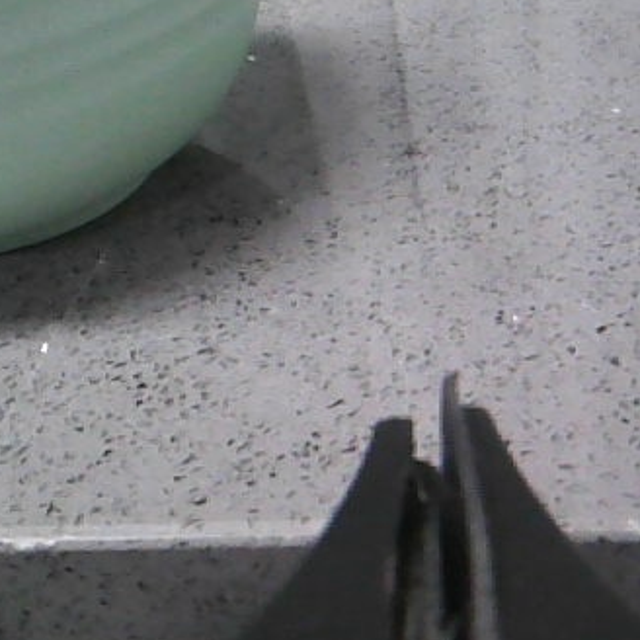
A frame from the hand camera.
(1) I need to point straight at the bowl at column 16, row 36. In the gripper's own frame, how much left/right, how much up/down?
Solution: Move the gripper 0.087 m to the left and 0.037 m up.
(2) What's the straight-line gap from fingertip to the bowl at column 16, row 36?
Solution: About 0.141 m straight-line.
